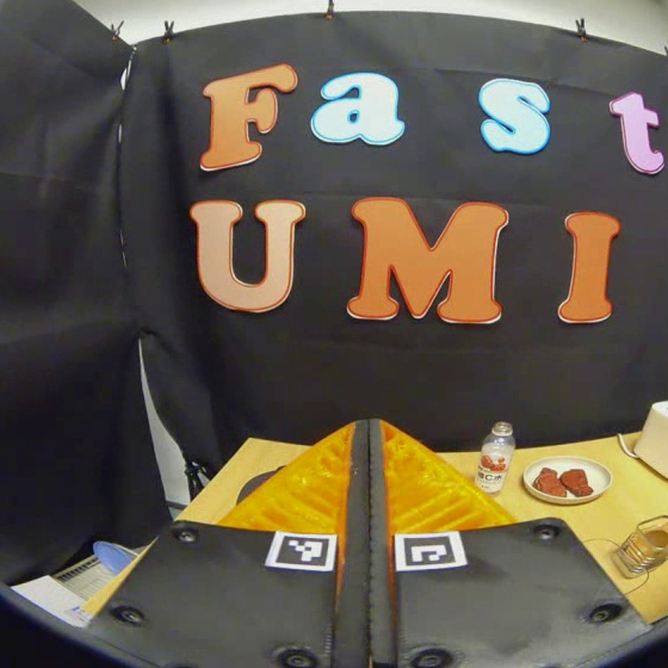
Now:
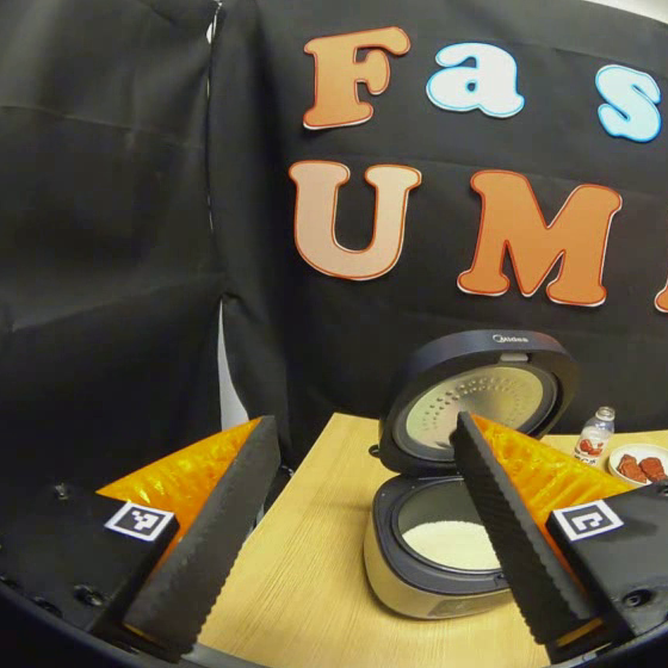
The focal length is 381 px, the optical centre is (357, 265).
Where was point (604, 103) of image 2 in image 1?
[487, 119]
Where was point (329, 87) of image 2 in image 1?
[223, 129]
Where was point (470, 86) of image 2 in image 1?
[352, 117]
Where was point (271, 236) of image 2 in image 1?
[181, 274]
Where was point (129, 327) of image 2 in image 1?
[51, 359]
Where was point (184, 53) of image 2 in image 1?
[97, 101]
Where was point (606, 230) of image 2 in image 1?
[494, 246]
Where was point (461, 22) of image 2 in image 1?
[348, 52]
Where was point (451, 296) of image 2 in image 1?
[344, 322]
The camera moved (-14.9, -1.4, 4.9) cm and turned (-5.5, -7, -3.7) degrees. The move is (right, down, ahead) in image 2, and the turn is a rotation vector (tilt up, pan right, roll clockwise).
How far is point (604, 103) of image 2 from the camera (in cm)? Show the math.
In image 1: (487, 119)
Lens distortion: too large to triangulate
Estimated depth ≈ 72.1 cm
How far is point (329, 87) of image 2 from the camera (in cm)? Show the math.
In image 1: (223, 129)
Lens distortion: too large to triangulate
Estimated depth ≈ 88.2 cm
